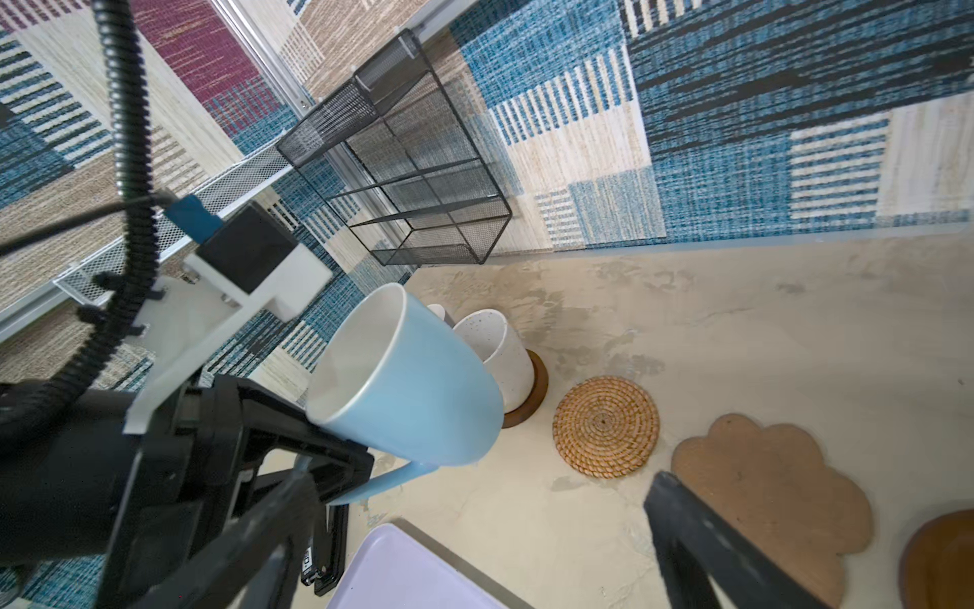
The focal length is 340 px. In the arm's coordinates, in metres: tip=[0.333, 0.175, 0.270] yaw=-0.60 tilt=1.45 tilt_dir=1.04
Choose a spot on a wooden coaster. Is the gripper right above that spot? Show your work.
Wooden coaster: at (515, 417)
Going straight down, the gripper lands: below the image
Gap right in the image ≈ -0.078 m
Gap up in the image ≈ 0.217 m
Image right, in the arm's axes = (cos(yaw), sin(yaw)) = (cos(-0.60), sin(-0.60)) = (0.825, -0.565)
Image up, in the arm's axes = (-sin(yaw), cos(yaw)) = (0.565, 0.825)
Move = gap right × image right + gap up × image up = -0.078 × (0.825, -0.565) + 0.217 × (0.565, 0.825) = (0.058, 0.223) m
Target = tip + move = (0.333, 0.175) + (0.058, 0.223) = (0.391, 0.398) m
Length of the move = √(0.058² + 0.223²) = 0.230 m
Lined up (within 0.02 m)? 0.230 ≥ 0.02, so no
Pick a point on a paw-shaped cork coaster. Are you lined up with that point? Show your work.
Paw-shaped cork coaster: at (759, 474)
Going straight down, the gripper lands: below the image
Gap right in the image ≈ 0.116 m
Gap up in the image ≈ 0.098 m
Image right, in the arm's axes = (cos(yaw), sin(yaw)) = (cos(-0.60), sin(-0.60)) = (0.825, -0.565)
Image up, in the arm's axes = (-sin(yaw), cos(yaw)) = (0.565, 0.825)
Move = gap right × image right + gap up × image up = 0.116 × (0.825, -0.565) + 0.098 × (0.565, 0.825) = (0.151, 0.015) m
Target = tip + move = (0.333, 0.175) + (0.151, 0.015) = (0.484, 0.190) m
Length of the move = √(0.151² + 0.015²) = 0.152 m
Lined up (within 0.02 m)? 0.152 ≥ 0.02, so no
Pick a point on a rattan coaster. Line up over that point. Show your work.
Rattan coaster: at (606, 417)
Going straight down, the gripper lands: below the image
Gap right in the image ≈ 0.021 m
Gap up in the image ≈ 0.183 m
Image right, in the arm's axes = (cos(yaw), sin(yaw)) = (cos(-0.60), sin(-0.60)) = (0.825, -0.565)
Image up, in the arm's axes = (-sin(yaw), cos(yaw)) = (0.565, 0.825)
Move = gap right × image right + gap up × image up = 0.021 × (0.825, -0.565) + 0.183 × (0.565, 0.825) = (0.121, 0.139) m
Target = tip + move = (0.333, 0.175) + (0.121, 0.139) = (0.454, 0.314) m
Length of the move = √(0.121² + 0.139²) = 0.184 m
Lined up already (within 0.02 m)? 0.184 ≥ 0.02, so no
